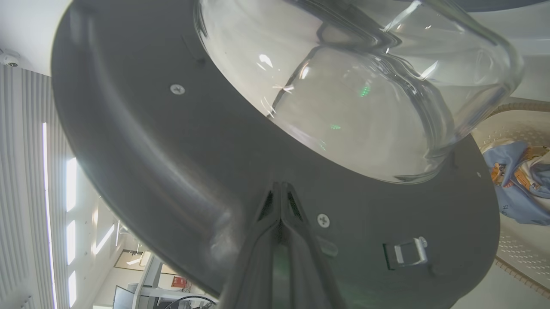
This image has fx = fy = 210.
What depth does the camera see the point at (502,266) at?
Estimated at 15.4 in.

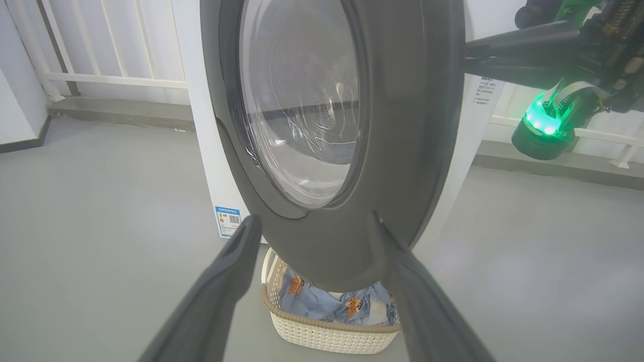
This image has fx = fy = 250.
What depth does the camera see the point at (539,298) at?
Estimated at 24.9 in.

